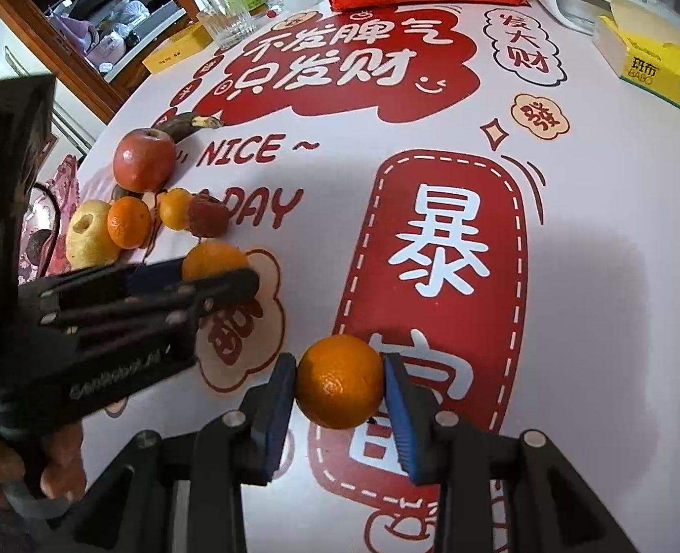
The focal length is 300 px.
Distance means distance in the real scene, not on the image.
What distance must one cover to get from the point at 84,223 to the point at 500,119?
1.186 ft

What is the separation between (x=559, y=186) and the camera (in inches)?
5.82

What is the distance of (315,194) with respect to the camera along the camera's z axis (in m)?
0.19

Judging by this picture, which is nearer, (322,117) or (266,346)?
(266,346)

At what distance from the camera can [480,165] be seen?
168 millimetres

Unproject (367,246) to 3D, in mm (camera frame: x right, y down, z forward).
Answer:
(16, -17, 169)

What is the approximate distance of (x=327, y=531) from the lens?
116 millimetres

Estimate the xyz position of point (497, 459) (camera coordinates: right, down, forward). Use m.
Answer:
(0.041, 0.047, 0.060)

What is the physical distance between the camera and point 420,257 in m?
0.16

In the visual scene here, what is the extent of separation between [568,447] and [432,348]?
9.4 cm

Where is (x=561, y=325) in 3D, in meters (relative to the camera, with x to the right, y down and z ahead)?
(0.113, 0.025, 0.123)

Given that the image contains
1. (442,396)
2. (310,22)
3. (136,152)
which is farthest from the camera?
(310,22)

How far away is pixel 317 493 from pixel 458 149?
0.22 m

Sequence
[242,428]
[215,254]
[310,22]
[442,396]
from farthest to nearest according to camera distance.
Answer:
1. [310,22]
2. [215,254]
3. [442,396]
4. [242,428]

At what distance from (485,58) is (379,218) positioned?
0.696 feet

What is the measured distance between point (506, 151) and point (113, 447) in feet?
1.23

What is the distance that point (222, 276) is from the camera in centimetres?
14.0

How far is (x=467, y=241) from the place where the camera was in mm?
154

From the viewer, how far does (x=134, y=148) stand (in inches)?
8.20

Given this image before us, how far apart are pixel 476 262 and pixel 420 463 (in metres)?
0.12

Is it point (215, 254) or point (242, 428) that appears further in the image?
point (215, 254)

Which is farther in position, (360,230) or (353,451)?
(360,230)

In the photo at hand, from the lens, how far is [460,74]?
0.20 meters
